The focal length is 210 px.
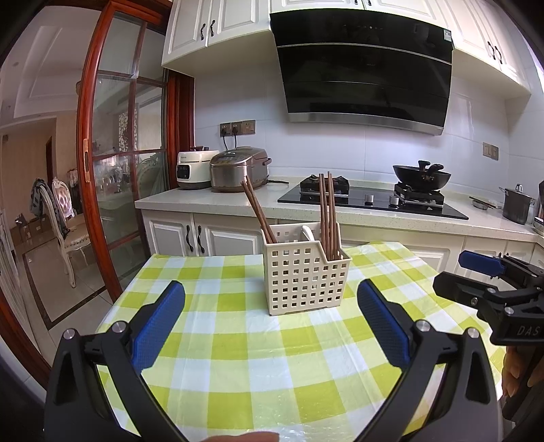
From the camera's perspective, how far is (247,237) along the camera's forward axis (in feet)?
2.657

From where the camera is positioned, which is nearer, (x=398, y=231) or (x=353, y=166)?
(x=398, y=231)

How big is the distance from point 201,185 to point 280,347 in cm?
101.7

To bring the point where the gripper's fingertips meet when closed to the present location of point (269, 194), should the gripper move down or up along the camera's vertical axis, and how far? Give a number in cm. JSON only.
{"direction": "up", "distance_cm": 16.0}

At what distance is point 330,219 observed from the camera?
38.6 centimetres

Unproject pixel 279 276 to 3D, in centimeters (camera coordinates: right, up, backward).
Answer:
(1.3, -8.4, -32.4)

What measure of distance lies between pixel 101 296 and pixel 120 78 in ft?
5.642

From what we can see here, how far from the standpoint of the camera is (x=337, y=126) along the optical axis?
42.44 inches

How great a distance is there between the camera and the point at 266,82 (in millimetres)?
1100

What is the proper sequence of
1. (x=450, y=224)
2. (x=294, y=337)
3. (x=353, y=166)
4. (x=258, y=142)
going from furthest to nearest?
(x=258, y=142), (x=353, y=166), (x=450, y=224), (x=294, y=337)

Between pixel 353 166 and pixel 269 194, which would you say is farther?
pixel 353 166

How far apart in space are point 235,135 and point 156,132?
57.5 centimetres

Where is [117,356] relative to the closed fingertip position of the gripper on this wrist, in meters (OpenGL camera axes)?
(-0.056, -0.014, 0.081)

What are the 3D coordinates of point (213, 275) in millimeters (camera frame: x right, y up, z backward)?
(-140, -125, -484)

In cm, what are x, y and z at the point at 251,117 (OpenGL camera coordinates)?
(-12.6, 67.5, -121.0)

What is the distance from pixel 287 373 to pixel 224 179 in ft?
2.885

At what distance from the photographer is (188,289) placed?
0.423 metres

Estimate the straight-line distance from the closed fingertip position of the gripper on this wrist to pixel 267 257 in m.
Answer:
0.180

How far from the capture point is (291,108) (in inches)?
39.63

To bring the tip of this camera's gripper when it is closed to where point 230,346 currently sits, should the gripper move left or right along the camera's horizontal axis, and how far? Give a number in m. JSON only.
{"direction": "left", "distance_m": 0.064}

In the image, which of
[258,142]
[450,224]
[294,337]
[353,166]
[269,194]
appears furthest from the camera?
[258,142]

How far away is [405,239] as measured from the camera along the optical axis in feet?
2.015

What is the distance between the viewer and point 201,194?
39.33 inches

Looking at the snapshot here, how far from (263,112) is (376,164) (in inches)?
29.78

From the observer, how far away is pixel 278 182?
3.968ft

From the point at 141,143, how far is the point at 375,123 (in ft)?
4.606
